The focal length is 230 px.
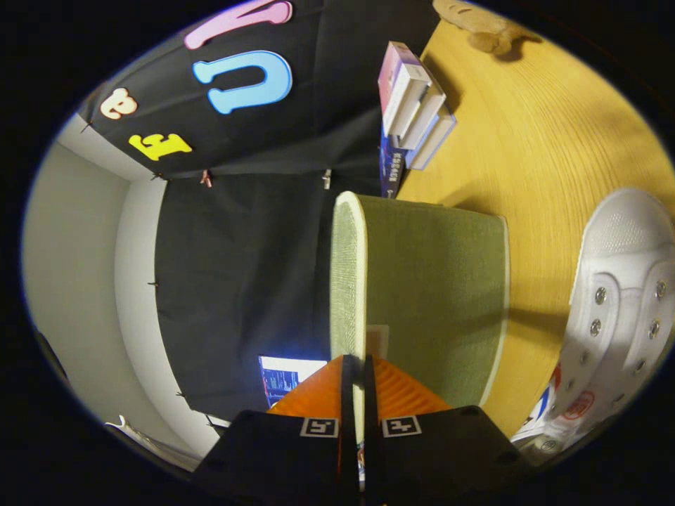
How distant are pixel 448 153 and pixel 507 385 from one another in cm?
37.6

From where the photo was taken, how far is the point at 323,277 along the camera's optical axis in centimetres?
108.4

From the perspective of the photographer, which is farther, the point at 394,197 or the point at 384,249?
the point at 394,197

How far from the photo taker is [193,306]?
1.098 m

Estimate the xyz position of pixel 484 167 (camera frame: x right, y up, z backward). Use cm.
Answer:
(17.4, 12.2, -22.0)

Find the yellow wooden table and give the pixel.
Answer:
(536, 140)

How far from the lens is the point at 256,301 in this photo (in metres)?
1.094

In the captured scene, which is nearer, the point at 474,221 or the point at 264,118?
the point at 474,221

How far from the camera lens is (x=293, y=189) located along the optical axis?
111.4 centimetres

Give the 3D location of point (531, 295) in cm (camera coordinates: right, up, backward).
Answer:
(17.3, -4.3, -15.1)

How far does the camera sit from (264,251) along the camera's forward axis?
3.635 ft

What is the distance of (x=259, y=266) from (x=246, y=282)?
0.118 metres

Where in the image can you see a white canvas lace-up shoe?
[614, 308]

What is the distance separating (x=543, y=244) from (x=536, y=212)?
0.113 feet

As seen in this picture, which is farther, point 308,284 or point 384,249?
point 308,284

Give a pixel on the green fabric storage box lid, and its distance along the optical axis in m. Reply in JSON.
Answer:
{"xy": [429, 296], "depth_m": 0.163}

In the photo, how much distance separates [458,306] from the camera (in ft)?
0.549

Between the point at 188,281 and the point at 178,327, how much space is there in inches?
13.66

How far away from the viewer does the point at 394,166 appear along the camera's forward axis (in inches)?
17.64

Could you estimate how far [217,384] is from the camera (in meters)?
1.047
